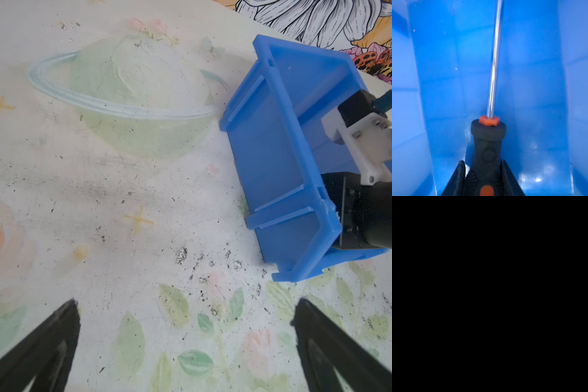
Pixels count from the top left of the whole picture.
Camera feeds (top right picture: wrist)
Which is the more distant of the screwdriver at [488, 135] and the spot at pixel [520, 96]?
The spot at pixel [520, 96]
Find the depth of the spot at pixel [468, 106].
About 10.2 cm
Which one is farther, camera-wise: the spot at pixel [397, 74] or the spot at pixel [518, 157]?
The spot at pixel [518, 157]
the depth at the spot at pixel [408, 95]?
About 9.3 cm
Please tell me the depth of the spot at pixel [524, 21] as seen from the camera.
About 9.2 cm
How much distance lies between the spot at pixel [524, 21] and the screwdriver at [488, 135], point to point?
About 8.9 cm
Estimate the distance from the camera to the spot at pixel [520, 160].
About 10.6 cm
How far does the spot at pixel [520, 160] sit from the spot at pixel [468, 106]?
About 7.0 cm
